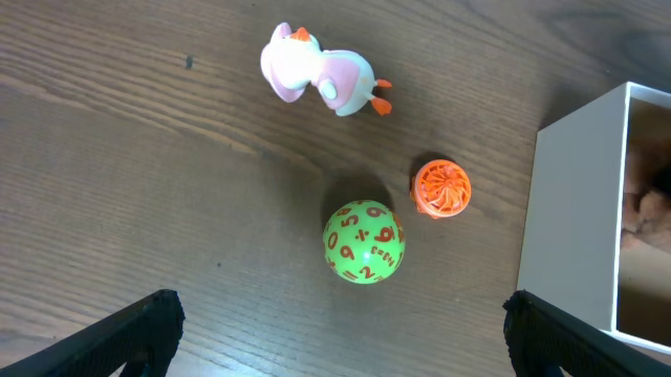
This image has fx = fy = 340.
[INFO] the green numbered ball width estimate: 0.060 m.
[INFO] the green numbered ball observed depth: 0.245 m.
